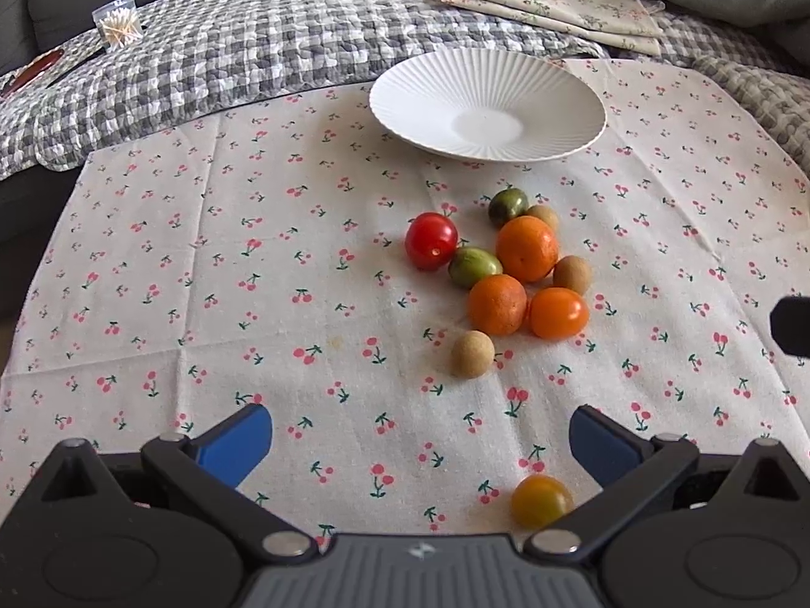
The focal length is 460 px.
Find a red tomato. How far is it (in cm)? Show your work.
Pixel: (431, 241)
Edges: (419, 269), (442, 215)
Apparent size = sqrt((442 - 419)^2 + (269 - 215)^2) = 59 px
Actual size ≈ 3.9 cm
Distance = focal length * actual size / apparent size = 460 * 3.9 / 59 = 30.4 cm
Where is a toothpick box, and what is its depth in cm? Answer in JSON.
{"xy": [118, 21], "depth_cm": 48.5}
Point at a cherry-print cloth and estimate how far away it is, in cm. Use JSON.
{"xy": [181, 270], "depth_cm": 32.4}
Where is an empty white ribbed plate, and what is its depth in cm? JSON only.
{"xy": [427, 90], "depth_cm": 42.3}
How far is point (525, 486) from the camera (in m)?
0.206
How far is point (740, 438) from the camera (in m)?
0.224
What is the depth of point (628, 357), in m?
0.269
